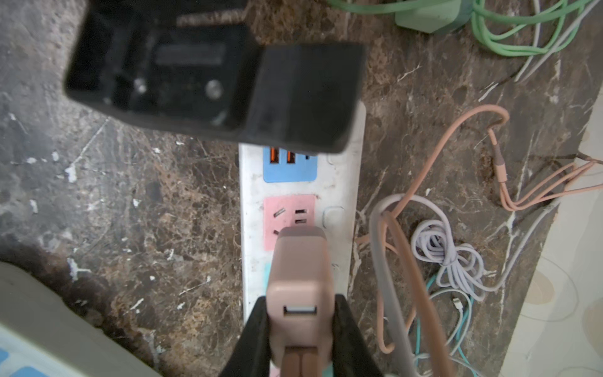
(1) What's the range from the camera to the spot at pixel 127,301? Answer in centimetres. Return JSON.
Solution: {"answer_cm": 14.5}
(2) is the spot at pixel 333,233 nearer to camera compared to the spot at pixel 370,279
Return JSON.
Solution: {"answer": true}
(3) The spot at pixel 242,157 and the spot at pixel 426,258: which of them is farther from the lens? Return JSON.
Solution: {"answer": "spot at pixel 426,258"}
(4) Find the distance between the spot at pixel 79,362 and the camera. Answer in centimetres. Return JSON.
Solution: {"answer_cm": 12.2}
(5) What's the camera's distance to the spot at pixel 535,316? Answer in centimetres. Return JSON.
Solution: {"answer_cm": 34.4}
